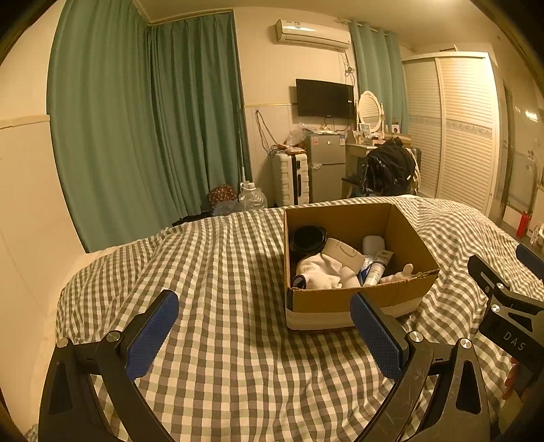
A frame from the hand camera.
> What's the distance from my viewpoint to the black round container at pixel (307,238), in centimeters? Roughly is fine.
roughly 35 cm
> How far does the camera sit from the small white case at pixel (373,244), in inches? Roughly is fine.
roughly 14 in
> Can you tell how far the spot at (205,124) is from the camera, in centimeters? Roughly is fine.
roughly 191 cm
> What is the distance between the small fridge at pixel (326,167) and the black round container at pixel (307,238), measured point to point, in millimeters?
roughly 1744 mm
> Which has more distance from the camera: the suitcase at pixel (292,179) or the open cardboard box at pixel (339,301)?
the suitcase
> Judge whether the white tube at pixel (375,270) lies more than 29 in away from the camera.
no
